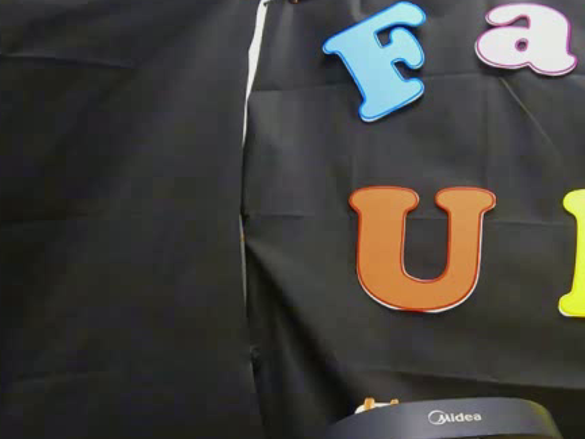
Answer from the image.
Let me know whether the spot at pixel (431, 288) is farther from the camera than 170 centimetres. Answer yes or no. No.
Let me know the depth of the spot at pixel (234, 361). Roughly 98.1 centimetres.
From the camera, how far is the spot at pixel (161, 378)? Approximately 84.3 centimetres.
From where this photo was taken, how far away is the spot at pixel (310, 418)? The depth is 94.3 centimetres.
Can you estimate how far the spot at pixel (234, 361) is from the spot at pixel (310, 418)? approx 24.3 centimetres
Judging from the image, how far is the spot at pixel (161, 378) from the spot at pixel (180, 346)? 9.1 centimetres or so.
how far away is the spot at pixel (180, 346) from the camera in this shot Close to 89.0 centimetres.
How far from the camera would you say the spot at pixel (150, 64) is? About 89.1 centimetres.
